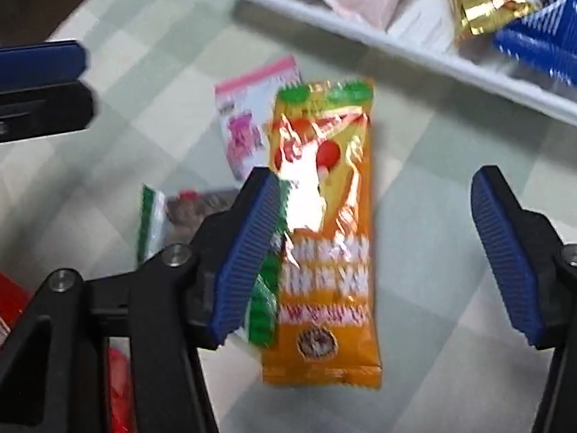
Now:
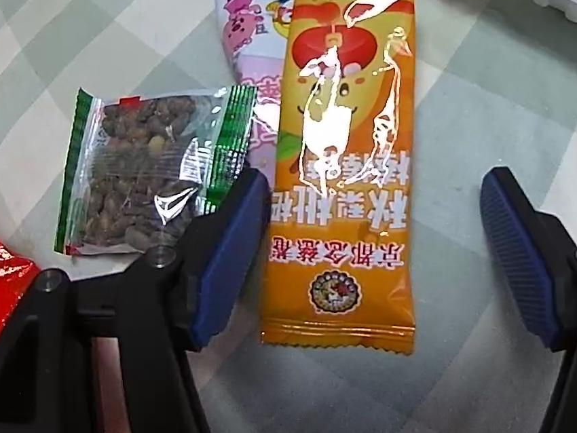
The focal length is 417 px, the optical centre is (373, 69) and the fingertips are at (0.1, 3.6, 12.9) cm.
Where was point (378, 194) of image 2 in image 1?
[345, 269]
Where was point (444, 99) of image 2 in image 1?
[405, 188]
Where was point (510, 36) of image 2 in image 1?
[462, 125]
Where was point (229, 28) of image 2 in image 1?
[232, 143]
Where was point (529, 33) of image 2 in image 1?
[480, 120]
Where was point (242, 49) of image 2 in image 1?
[244, 160]
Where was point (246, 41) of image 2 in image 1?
[246, 153]
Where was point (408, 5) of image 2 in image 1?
[363, 118]
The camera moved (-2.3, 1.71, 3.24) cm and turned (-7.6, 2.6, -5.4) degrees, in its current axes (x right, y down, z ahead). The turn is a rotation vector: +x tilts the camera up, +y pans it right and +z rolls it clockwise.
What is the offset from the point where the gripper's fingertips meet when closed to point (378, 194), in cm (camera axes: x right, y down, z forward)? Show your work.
In image 1: (345, 269)
Lens distortion: large, but it has little effect on this depth
Corrected for the turn = (345, 269) rotated by (7.6, -2.6, 5.4) degrees = (313, 201)
Disparity in x = 313 - 378 = -65 px
Pixels from centre = 313 - 373 = -60 px
Depth = (focal length × move right - pixels from centre × move ahead) / disparity = (417 × (-2.3) - (-60) × 3.24) / (-65) = (-959.1 - (-194.4)) / (-65) = -764.7 / (-65) = 11.8 cm
Right of the camera = (x - centre x) × depth / focal length = (378 - 373) × 11.8 / 417 = 0.1 cm
Down from the camera = (y - centre y) × depth / focal length = (194 - 69) × 11.8 / 417 = 3.5 cm
Offset = (right, down, depth) - fingertips = (0.1, 3.5, 11.8) - (0.1, 3.6, 12.9) = (0.0, -0.1, -1.1) cm
Between the fingers? yes
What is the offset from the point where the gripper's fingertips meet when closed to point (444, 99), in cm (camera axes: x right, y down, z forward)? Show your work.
In image 1: (405, 188)
Lens distortion: small
Corrected for the turn = (405, 188) rotated by (7.6, -2.6, 5.4) degrees = (377, 131)
Disparity in x = 377 - 444 = -67 px
Pixels from centre = 377 - 373 = 4 px
Depth = (focal length × move right - pixels from centre × move ahead) / disparity = (417 × (-2.3) - 4 × 3.24) / (-67) = (-959.1 - 12.96) / (-67) = -972.06 / (-67) = 14.5 cm
Right of the camera = (x - centre x) × depth / focal length = (444 - 373) × 14.5 / 417 = 2.5 cm
Down from the camera = (y - centre y) × depth / focal length = (99 - 69) × 14.5 / 417 = 1.0 cm
Offset = (right, down, depth) - fingertips = (2.5, 1.0, 14.5) - (0.1, 3.6, 12.9) = (2.4, -2.6, 1.6) cm
Between the fingers? no
